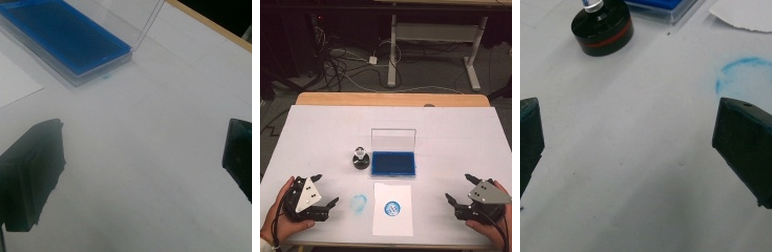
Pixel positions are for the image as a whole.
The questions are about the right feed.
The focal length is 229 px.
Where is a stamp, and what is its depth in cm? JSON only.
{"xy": [602, 28], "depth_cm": 18.4}
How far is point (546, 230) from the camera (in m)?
0.134
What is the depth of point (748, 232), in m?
0.105
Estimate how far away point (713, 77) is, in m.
0.155
